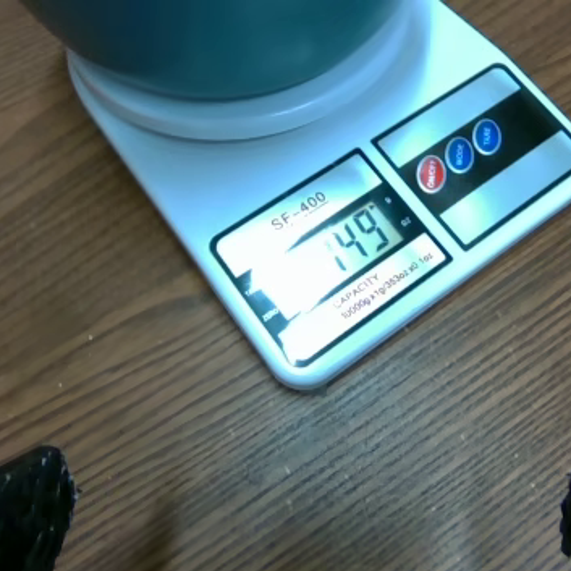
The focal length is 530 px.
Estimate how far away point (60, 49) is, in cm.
25.0
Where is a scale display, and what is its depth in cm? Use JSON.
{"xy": [335, 249], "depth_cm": 18.5}
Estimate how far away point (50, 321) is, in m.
0.194
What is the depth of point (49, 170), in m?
0.221
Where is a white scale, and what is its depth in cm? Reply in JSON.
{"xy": [346, 188], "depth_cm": 19.2}
